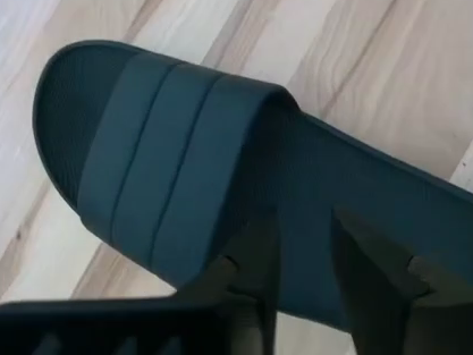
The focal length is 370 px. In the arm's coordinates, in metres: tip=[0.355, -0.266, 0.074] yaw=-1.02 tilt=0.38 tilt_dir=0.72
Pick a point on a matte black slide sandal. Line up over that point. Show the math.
Matte black slide sandal: pixel (245, 208)
Spot straight below the gripper: (302, 203)
Error right in the image ≈ -0.022 m
Error up in the image ≈ -0.001 m
Image right, in the arm's axes = (cos(yaw), sin(yaw)) = (cos(-1.02), sin(-1.02)) = (0.523, -0.852)
Image up, in the arm's axes = (-sin(yaw), cos(yaw)) = (0.852, 0.523)
Move = error right * image right + error up * image up = -0.022 * (0.523, -0.852) + (-0.001) * (0.852, 0.523) = (-0.012, 0.018) m
Target = tip + move = (0.355, -0.266) + (-0.012, 0.018) = (0.343, -0.248) m
Distance to move = sqrt((-0.012)^2 + 0.018^2) = 0.022 m
Lined up before moving (within 0.02 m)? 0.022 >= 0.02, so no
